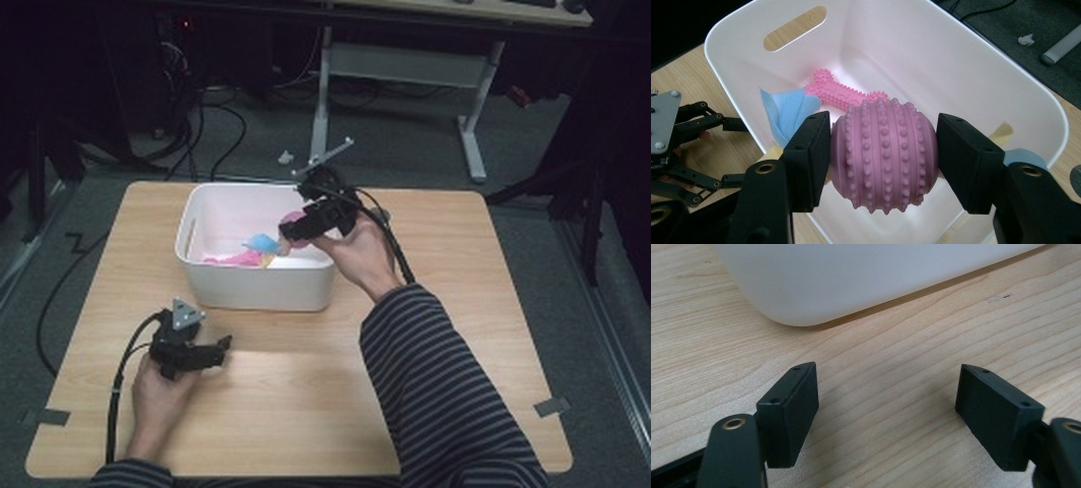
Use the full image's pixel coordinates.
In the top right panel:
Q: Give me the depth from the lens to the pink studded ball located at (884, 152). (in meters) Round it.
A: Approximately 0.09 m.
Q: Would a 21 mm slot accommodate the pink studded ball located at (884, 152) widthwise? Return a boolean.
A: false
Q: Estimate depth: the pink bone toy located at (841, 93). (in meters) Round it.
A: Estimated at 0.29 m.
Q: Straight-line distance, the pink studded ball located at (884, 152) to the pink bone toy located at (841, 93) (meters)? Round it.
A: Close to 0.21 m.
